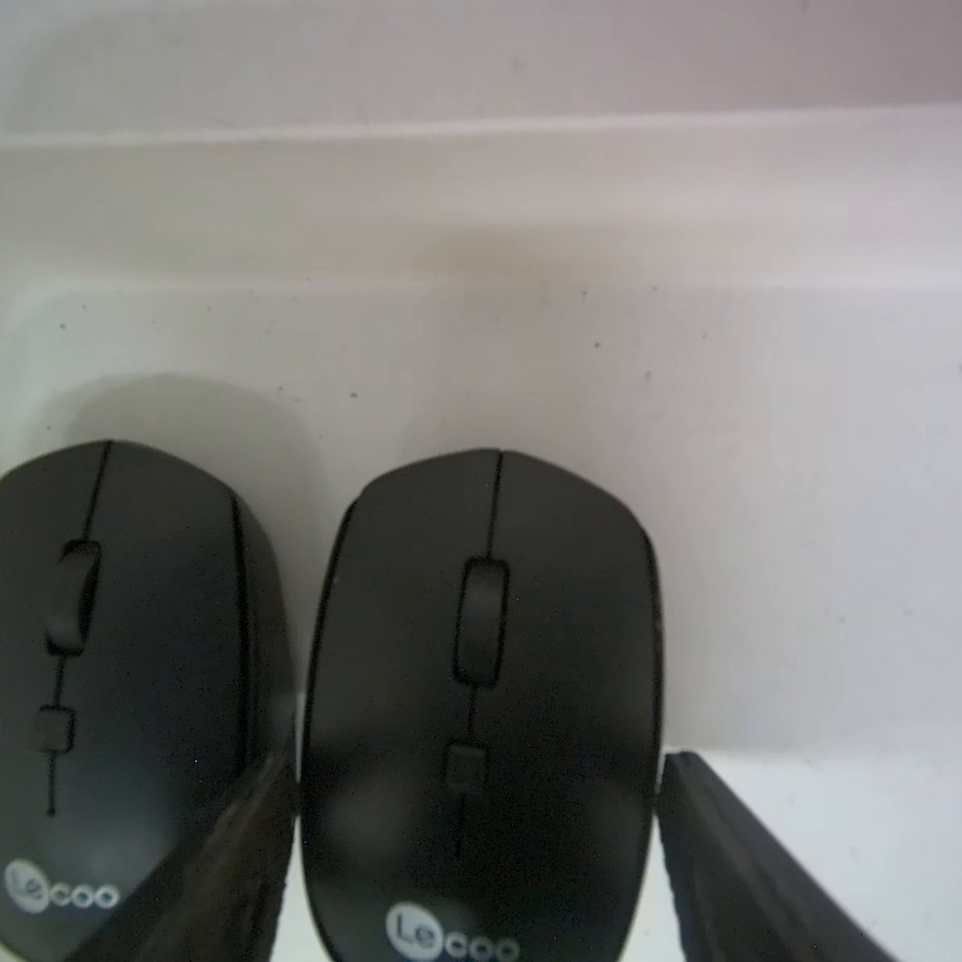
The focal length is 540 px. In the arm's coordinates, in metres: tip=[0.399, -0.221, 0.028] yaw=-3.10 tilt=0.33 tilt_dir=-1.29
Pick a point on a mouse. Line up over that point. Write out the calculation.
Mouse: at (481, 690)
Spot straight below the gripper: (481, 779)
Error right in the image ≈ 0.001 m
Error up in the image ≈ 0.022 m
Image right, in the arm's axes = (cos(yaw), sin(yaw)) = (cos(-3.10), sin(-3.10)) = (-0.999, -0.042)
Image up, in the arm's axes = (-sin(yaw), cos(yaw)) = (0.042, -0.999)
Move = error right × image right + error up × image up = 0.001 × (-0.999, -0.042) + 0.022 × (0.042, -0.999) = (0.000, -0.022) m
Target = tip + move = (0.399, -0.221) + (0.000, -0.022) = (0.399, -0.243) m
Length of the move = √(0.000² + (-0.022)²) = 0.022 m
Lined up to begin with (within 0.02 m)? 0.022 ≥ 0.02, so no
